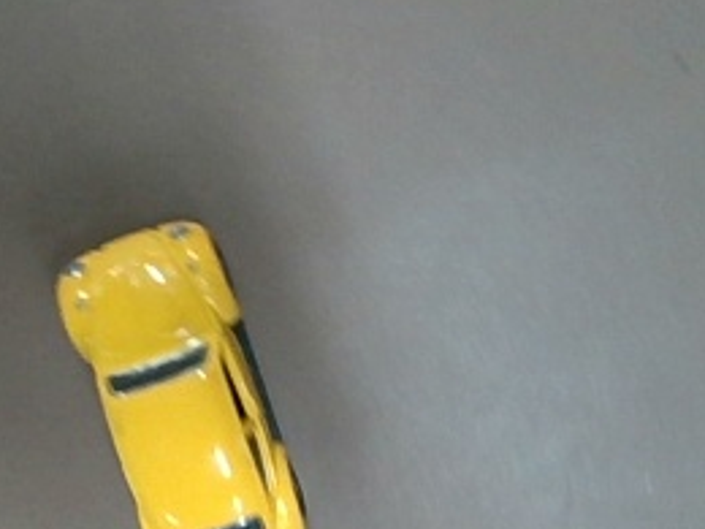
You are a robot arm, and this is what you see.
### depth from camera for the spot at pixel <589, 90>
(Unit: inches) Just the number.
12.0

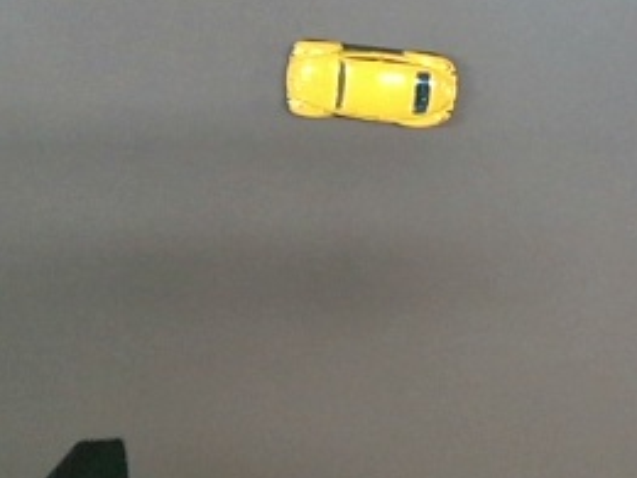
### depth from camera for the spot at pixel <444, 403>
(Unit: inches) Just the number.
25.3

